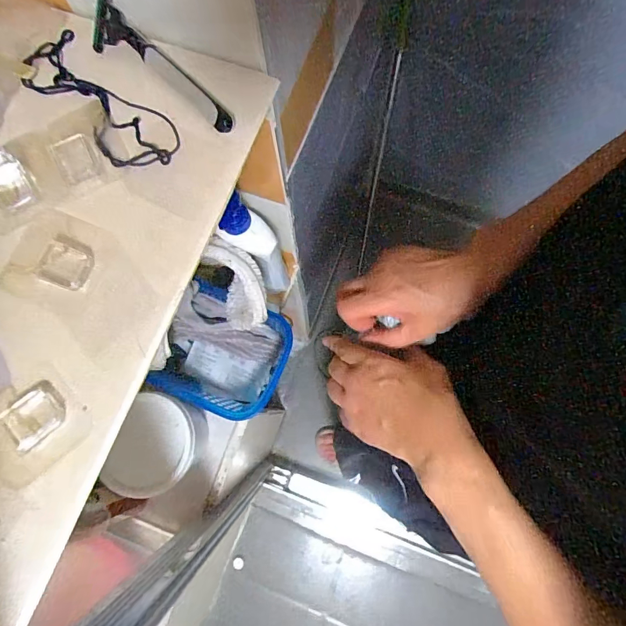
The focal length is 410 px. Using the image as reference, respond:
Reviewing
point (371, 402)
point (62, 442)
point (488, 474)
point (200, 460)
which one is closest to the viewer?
point (62, 442)

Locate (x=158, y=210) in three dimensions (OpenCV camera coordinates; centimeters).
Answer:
(-10.0, -6.6, 26.3)

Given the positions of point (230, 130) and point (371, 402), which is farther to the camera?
point (371, 402)

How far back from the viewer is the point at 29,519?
0.22 m

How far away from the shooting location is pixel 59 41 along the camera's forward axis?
289 millimetres

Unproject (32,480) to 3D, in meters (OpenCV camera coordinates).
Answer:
(-0.156, 0.093, 0.226)

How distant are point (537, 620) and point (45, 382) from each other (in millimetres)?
334

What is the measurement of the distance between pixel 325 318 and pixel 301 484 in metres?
0.50

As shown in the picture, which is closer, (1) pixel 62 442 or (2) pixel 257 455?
(1) pixel 62 442

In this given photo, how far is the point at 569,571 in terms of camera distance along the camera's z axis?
25.7cm

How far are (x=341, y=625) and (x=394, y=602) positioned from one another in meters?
0.16

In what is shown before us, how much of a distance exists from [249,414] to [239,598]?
0.95 meters

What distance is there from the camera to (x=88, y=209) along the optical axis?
264 mm

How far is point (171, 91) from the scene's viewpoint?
279 millimetres

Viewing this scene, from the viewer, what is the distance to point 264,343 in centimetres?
59.3

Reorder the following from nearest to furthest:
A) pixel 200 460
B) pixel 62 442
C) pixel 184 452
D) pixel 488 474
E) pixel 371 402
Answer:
pixel 62 442, pixel 488 474, pixel 371 402, pixel 184 452, pixel 200 460

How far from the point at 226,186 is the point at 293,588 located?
1286mm

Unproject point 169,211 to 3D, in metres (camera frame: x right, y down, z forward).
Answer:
(-0.093, -0.066, 0.263)

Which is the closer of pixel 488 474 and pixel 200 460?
pixel 488 474

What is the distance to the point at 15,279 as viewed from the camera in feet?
0.83

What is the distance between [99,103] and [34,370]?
0.18 metres

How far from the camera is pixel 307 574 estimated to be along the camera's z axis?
47.26 inches

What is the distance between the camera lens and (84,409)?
235mm
